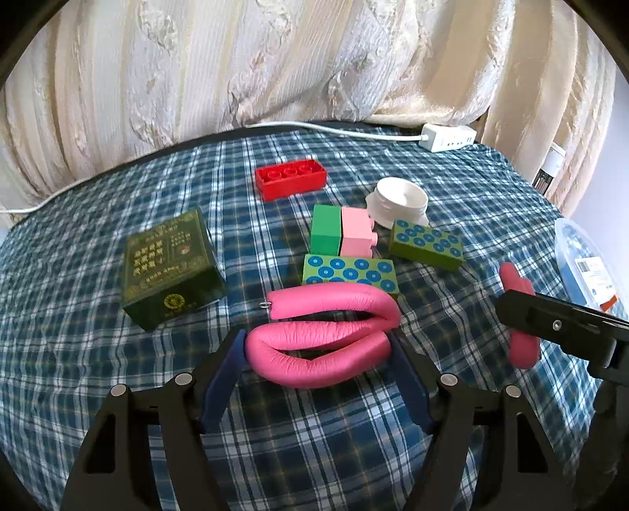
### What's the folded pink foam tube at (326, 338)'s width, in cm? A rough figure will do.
7

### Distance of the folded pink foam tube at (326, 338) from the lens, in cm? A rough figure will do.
12

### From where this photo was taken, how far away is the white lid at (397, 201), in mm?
199

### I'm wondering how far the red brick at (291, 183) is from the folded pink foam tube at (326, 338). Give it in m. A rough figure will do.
0.15

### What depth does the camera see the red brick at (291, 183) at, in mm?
213

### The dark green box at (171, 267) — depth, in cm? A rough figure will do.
12

